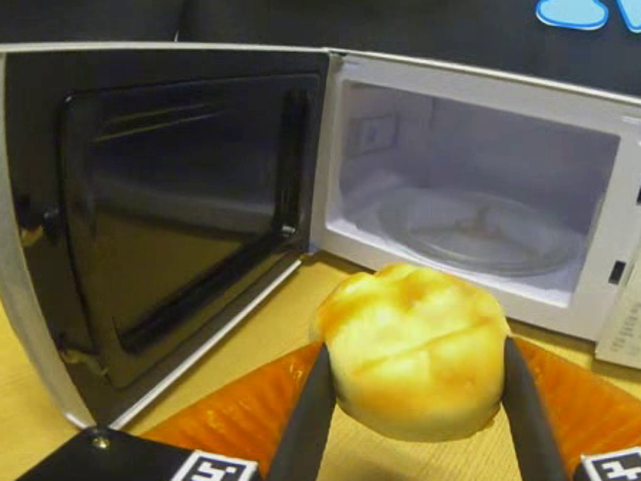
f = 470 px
Operator: Of the two, point (x=369, y=461) and the bun at (x=415, y=350), which one is farther back?
A) point (x=369, y=461) B) the bun at (x=415, y=350)
Robot: A)
Operator: What is the distance between the camera and point (x=158, y=12)?
A) 36.4 inches B) 26.0 inches C) 18.6 inches D) 51.0 inches
Robot: A)
Operator: distance from camera to the orange plate at (x=594, y=410)?
A) 1.4 inches B) 3.5 inches C) 2.2 inches D) 5.6 inches
Robot: B)
Operator: Find the real distance, not the image one, between the orange plate at (x=594, y=410) and point (x=75, y=245).
A) 4.4 inches B) 2.3 inches C) 16.8 inches D) 8.6 inches
Robot: D)
Operator: Please determine how far apart the bun at (x=415, y=350) and point (x=242, y=96) are.
A) 5.6 inches B) 9.1 inches
Robot: B)
